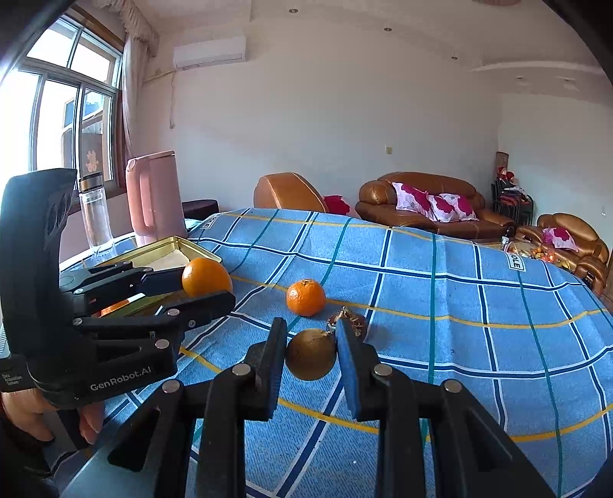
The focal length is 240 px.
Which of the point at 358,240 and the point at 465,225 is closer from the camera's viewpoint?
the point at 358,240

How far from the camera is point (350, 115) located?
89.94 inches

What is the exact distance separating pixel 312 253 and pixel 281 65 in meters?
2.61

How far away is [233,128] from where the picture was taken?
209.2 cm

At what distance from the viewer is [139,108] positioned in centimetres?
165.1

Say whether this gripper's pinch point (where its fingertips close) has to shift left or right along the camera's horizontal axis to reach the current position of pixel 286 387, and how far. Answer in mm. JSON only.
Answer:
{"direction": "left", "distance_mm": 21}

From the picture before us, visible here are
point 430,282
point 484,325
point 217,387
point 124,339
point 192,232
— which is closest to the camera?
point 217,387

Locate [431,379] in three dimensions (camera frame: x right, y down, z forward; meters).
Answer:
(0.111, 0.105, 0.174)

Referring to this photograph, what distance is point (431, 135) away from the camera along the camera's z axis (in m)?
2.54

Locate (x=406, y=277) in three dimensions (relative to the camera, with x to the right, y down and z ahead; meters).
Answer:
(0.139, 0.020, 0.318)

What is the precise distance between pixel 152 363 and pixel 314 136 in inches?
104.93

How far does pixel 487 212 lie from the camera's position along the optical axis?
2.50m

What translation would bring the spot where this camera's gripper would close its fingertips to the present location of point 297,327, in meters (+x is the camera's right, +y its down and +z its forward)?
(-0.014, 0.034, 0.126)

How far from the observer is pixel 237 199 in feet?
8.01

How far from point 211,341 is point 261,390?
184 mm

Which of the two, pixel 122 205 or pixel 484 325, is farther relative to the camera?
pixel 122 205

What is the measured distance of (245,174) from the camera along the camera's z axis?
2.34m

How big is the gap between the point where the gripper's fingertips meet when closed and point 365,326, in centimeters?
11.9

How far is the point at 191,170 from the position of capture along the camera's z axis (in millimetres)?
2171

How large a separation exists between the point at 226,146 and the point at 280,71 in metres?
1.04

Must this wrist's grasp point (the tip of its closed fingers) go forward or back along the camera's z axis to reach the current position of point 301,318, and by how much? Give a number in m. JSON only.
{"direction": "forward", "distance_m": 0.140}

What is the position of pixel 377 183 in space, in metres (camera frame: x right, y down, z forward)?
(0.767, -0.901, 2.464)

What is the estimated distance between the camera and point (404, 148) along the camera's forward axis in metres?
2.57

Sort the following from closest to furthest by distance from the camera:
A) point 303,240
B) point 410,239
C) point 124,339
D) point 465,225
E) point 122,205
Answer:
point 124,339 < point 410,239 < point 303,240 < point 122,205 < point 465,225

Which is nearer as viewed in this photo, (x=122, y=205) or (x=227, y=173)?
(x=122, y=205)

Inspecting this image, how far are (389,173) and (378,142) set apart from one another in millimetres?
411

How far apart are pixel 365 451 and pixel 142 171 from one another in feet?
1.77
